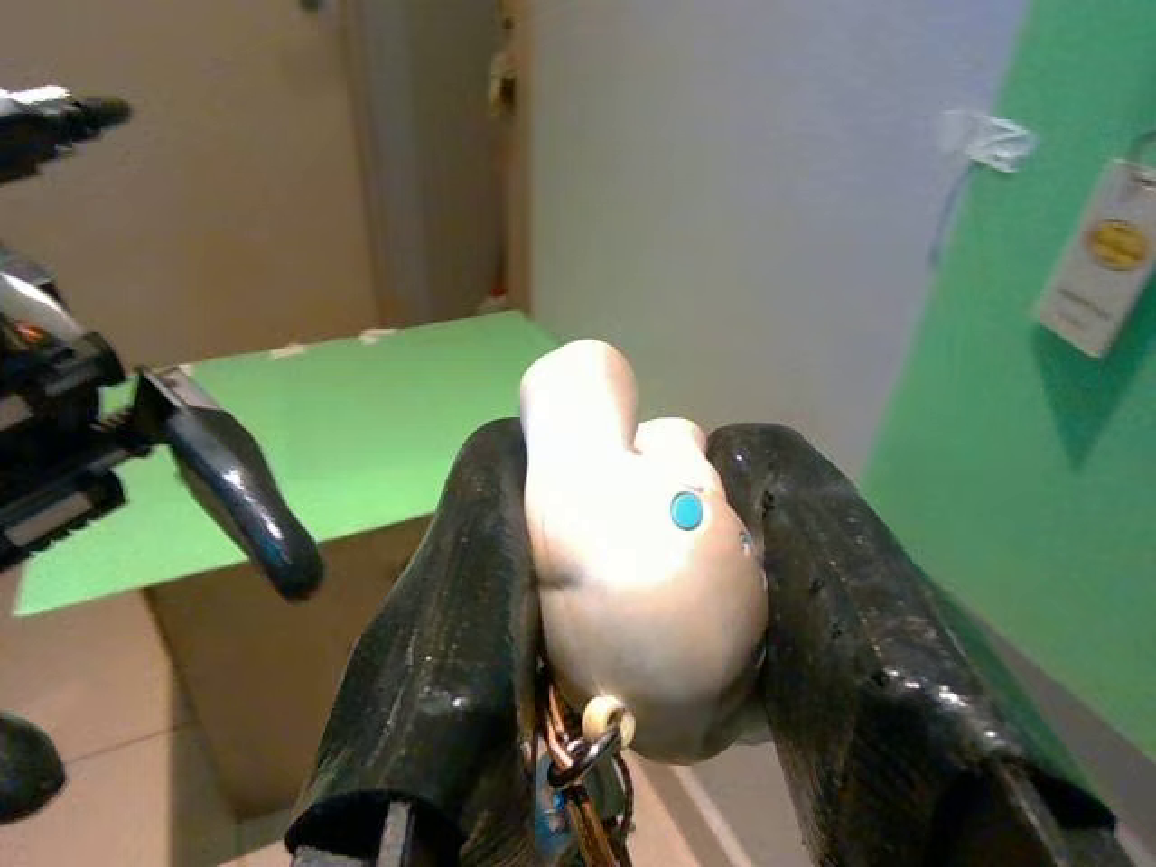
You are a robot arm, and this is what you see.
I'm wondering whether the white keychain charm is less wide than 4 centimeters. Yes
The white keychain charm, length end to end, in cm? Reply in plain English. Best guess, 5.0 centimeters.
